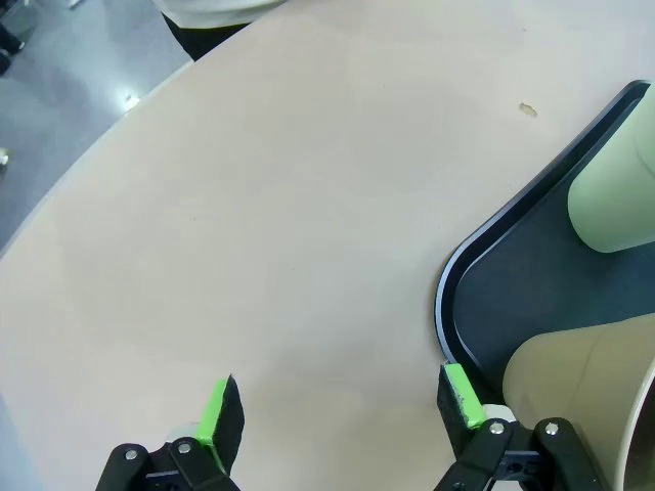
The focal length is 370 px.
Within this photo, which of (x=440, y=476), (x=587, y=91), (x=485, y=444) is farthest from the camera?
(x=587, y=91)

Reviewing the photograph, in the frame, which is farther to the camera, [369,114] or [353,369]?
[369,114]

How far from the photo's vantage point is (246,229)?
269 mm

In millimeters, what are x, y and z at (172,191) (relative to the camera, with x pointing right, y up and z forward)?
(-126, 47, 287)

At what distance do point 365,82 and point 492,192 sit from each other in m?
0.13

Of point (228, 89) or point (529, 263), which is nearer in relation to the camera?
point (529, 263)

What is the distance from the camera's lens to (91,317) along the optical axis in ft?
0.91

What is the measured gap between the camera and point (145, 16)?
5.222 feet

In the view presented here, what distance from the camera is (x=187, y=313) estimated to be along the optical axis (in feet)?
0.86

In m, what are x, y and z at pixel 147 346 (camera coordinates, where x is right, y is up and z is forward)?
(-0.140, -0.077, 0.264)

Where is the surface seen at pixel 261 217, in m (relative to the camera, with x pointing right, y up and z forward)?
(-0.047, 0.023, 0.270)

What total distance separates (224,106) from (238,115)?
0.060 ft

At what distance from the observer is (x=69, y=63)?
5.348ft

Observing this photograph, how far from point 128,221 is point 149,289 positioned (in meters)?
0.07

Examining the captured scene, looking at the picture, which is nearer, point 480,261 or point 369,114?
point 480,261

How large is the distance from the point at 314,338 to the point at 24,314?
314mm

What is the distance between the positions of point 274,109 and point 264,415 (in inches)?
9.28

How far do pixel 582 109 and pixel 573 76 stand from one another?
0.04 meters

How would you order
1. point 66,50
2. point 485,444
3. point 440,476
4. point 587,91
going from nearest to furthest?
1. point 485,444
2. point 440,476
3. point 587,91
4. point 66,50

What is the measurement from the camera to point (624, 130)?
146 mm

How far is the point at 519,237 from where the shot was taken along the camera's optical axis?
9.25 inches

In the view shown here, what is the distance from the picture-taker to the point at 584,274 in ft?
0.73

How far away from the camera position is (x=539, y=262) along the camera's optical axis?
9.03 inches
